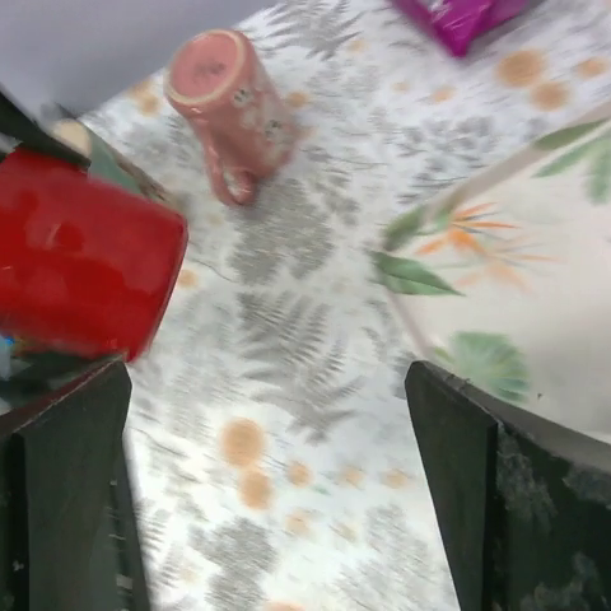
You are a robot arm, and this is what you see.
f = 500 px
To get the salmon-pink mug @ (220, 88) sliding toward the red mug @ (70, 260), which side of it do I hit, left or right, camera view?
right

Suppose the red mug @ (70, 260) and the salmon-pink mug @ (220, 88) were aligned directly in front of the lens, one behind the other. Which would hide the other, the red mug @ (70, 260) or the salmon-pink mug @ (220, 88)?
the red mug

If this photo were mirrored horizontally, which would appear on the right, the salmon-pink mug @ (220, 88) or the red mug @ (70, 260)?
the red mug

If the salmon-pink mug @ (220, 88) gets picked up only if it is not farther from the camera than the red mug @ (70, 260), does the salmon-pink mug @ (220, 88) get picked up?
no

